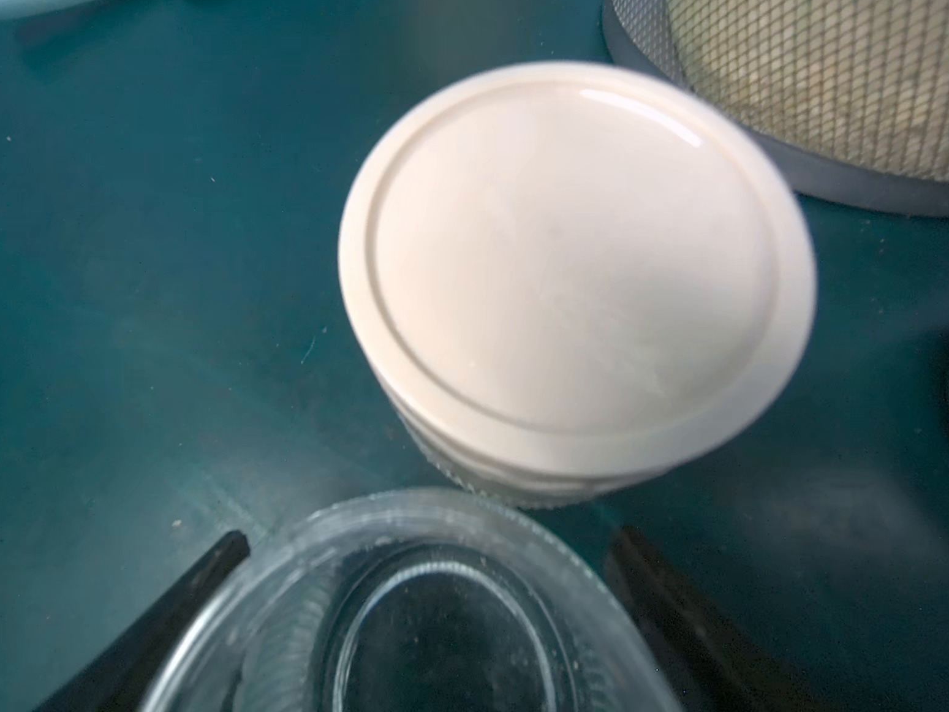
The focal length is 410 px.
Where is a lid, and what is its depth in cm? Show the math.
Location: (579, 258)
Endpoints: (339, 253), (815, 285)
Apparent size = √((815 - 339)² + (285 - 253)²) = 477 px
True size ≈ 8.1 cm
Distance = focal length × true size / apparent size = 410 × 8.1 / 477 = 7.0 cm
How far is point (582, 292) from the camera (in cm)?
7.3
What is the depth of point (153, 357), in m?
0.16
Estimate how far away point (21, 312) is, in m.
0.18
